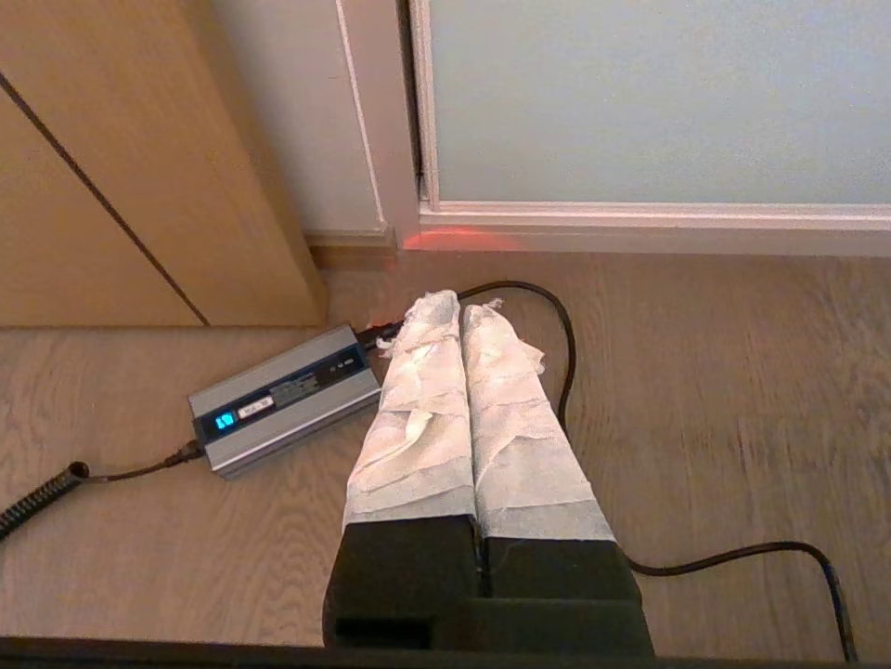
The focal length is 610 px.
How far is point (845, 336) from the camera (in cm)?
74.7
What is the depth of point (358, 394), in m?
0.714
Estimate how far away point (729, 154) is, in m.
0.672
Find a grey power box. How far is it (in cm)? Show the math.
Location: (315, 384)
Edges: (199, 441), (366, 360)
Size in the image = √((366 − 199)² + (441 − 360)²) = 186 px
Actual size ≈ 21.8 cm
Distance = focal length × actual size ÷ size in the image = 610 × 21.8 ÷ 186 = 71.5 cm
